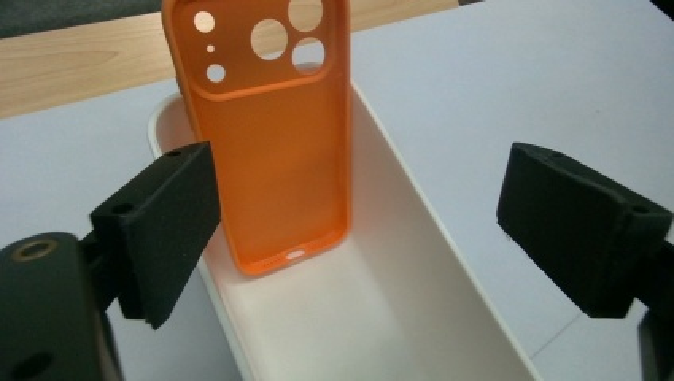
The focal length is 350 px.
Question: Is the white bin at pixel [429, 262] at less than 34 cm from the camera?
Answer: yep

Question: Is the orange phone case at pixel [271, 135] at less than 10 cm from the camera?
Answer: nope

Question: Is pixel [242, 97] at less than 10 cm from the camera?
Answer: nope

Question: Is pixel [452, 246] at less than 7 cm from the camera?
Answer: nope

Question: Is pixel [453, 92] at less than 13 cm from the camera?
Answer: nope

